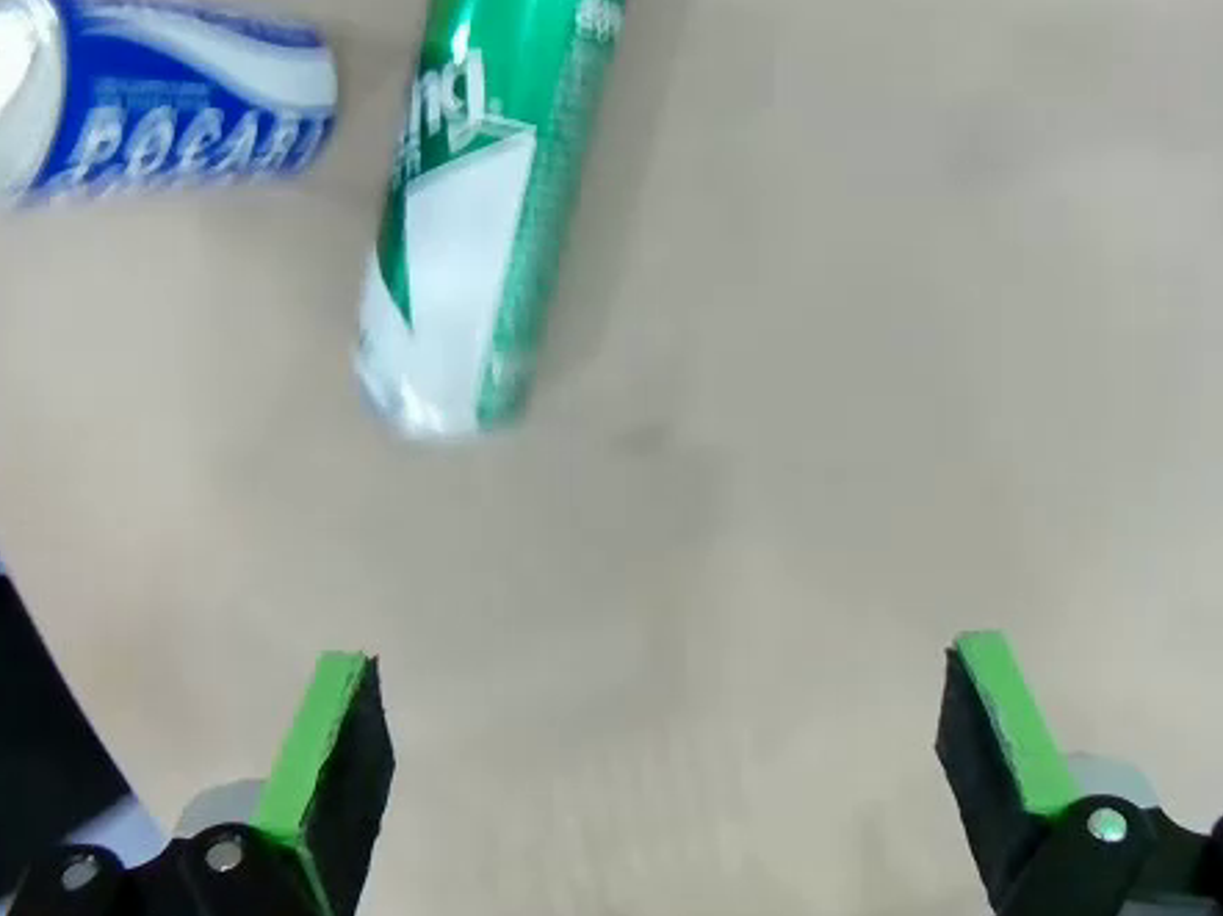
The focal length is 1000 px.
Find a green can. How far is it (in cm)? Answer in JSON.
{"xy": [524, 15], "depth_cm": 23.4}
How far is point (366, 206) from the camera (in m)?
0.304
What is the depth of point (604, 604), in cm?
32.1
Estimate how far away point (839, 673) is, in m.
0.314
